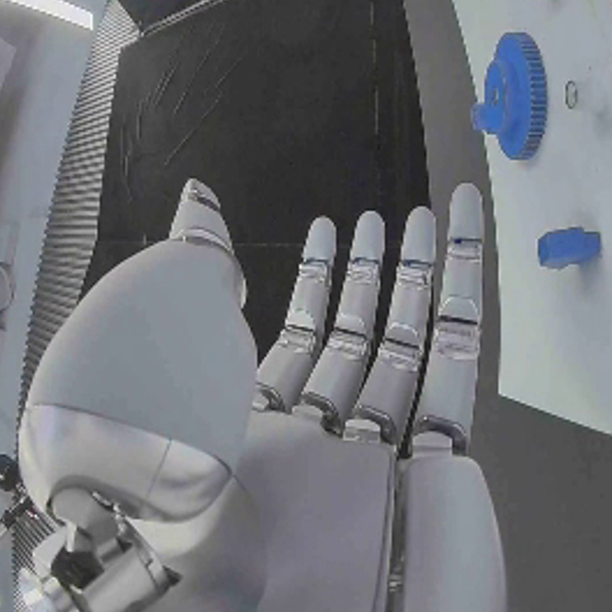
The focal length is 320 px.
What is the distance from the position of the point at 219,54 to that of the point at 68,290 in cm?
120.0

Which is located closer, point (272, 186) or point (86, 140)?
point (272, 186)

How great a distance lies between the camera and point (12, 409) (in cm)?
145.8

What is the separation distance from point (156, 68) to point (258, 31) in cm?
56.0

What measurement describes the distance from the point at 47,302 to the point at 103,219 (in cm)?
62.2

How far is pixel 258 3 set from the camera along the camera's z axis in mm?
952

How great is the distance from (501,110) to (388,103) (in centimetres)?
70.9

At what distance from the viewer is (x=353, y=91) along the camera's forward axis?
31.71 inches

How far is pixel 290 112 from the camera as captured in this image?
35.04 inches

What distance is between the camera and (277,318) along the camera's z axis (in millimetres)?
877

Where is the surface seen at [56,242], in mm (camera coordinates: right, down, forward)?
(-1383, -240, 1383)

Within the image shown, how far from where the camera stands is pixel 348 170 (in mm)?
815

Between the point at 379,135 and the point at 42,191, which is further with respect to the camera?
the point at 42,191

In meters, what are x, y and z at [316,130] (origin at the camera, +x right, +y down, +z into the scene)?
(0.042, -0.398, 0.855)

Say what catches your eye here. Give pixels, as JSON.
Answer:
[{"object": "gear", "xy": [513, 96]}]

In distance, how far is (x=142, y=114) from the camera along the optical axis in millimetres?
1164

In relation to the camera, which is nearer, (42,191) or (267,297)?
(267,297)

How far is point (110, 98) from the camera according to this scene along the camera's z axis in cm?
127.7
